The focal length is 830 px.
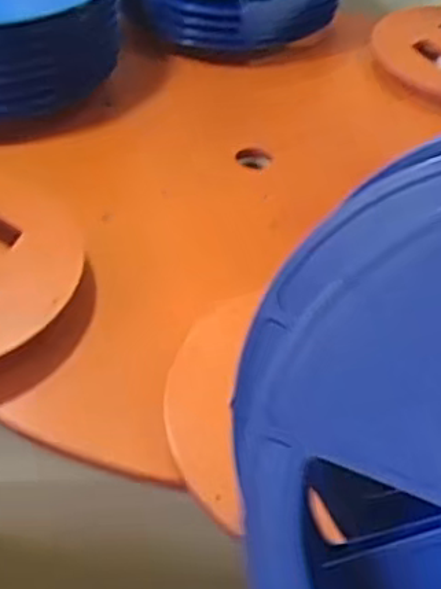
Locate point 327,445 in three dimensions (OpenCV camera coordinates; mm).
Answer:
(48, 68, 387)

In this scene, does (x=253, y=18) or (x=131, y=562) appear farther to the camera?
(x=253, y=18)

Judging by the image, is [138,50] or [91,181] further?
[138,50]

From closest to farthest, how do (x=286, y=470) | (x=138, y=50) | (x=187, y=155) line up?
(x=286, y=470), (x=187, y=155), (x=138, y=50)

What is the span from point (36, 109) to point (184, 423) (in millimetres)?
452

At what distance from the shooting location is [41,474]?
0.73 meters

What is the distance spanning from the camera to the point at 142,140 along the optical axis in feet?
2.95

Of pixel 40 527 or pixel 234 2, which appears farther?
pixel 234 2

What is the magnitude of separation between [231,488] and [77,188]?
1.258 ft

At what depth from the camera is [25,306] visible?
707 mm

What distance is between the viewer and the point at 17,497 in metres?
0.74

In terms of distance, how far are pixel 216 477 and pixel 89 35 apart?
52.1 centimetres

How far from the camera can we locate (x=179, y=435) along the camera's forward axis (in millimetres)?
603

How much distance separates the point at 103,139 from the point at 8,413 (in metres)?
0.35

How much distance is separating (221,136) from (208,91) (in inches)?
3.47

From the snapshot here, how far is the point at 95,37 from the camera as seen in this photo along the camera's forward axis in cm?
88.8

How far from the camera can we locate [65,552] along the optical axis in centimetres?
81.7

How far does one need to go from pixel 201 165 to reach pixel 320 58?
0.28 m

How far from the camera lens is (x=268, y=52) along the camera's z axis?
1.04 m

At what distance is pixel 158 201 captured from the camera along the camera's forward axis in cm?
86.5

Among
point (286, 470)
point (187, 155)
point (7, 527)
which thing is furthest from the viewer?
point (187, 155)

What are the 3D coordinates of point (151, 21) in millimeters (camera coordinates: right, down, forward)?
(-83, -332, 986)

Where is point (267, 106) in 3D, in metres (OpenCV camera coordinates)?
(0.056, -0.225, 0.981)
